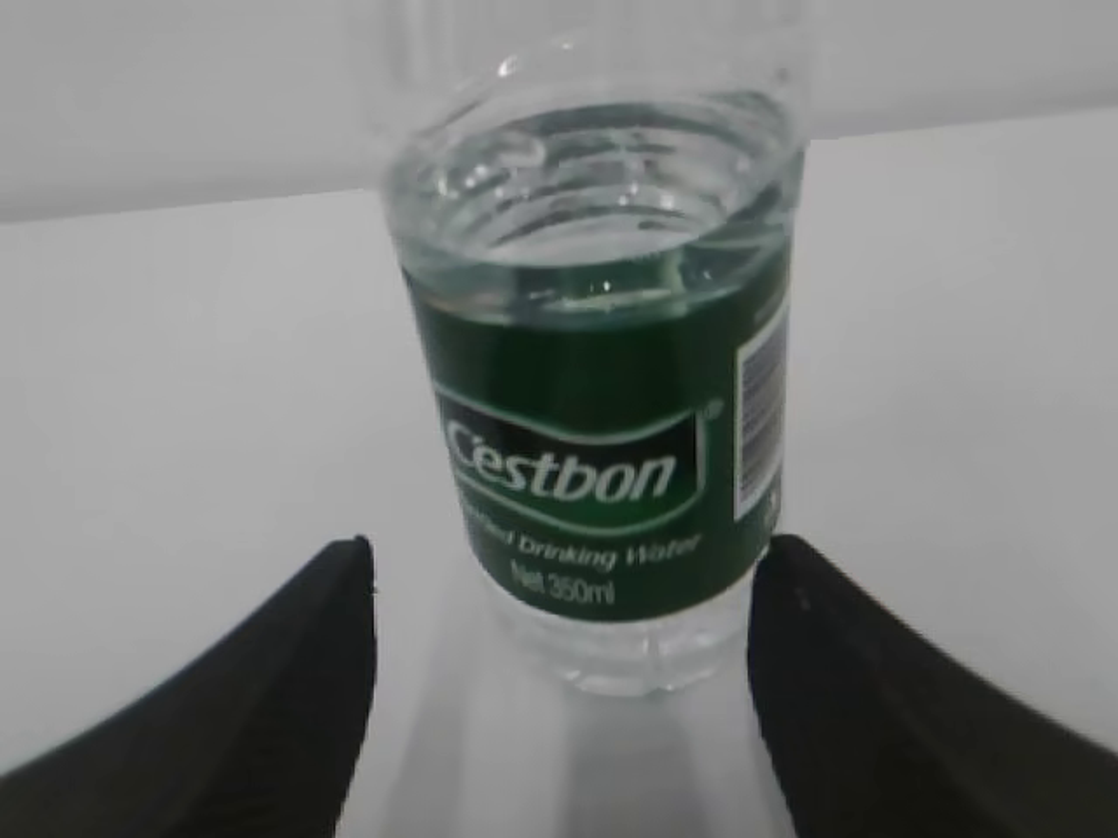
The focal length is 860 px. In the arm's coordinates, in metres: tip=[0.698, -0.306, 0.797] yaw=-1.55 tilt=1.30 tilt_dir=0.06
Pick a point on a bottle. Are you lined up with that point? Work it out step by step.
Bottle: at (593, 437)
Going straight down, the gripper lands at: (584, 732)
Offset right in the picture ≈ 0.007 m
Offset up in the picture ≈ 0.007 m
Picture right, in the arm's axes = (cos(yaw), sin(yaw)) = (cos(-1.55), sin(-1.55)) = (0.021, -1.000)
Picture up, in the arm's axes = (-sin(yaw), cos(yaw)) = (1.000, 0.021)
Move = offset right · picture right + offset up · picture up = 0.007 · (0.021, -1.000) + 0.007 · (1.000, 0.021) = (0.007, -0.007) m
Target = tip + move = (0.698, -0.306) + (0.007, -0.007) = (0.705, -0.313) m
Length of the move = √(0.007² + (-0.007)²) = 0.010 m
Lined up (within 0.02 m)? 0.010 < 0.02, so yes
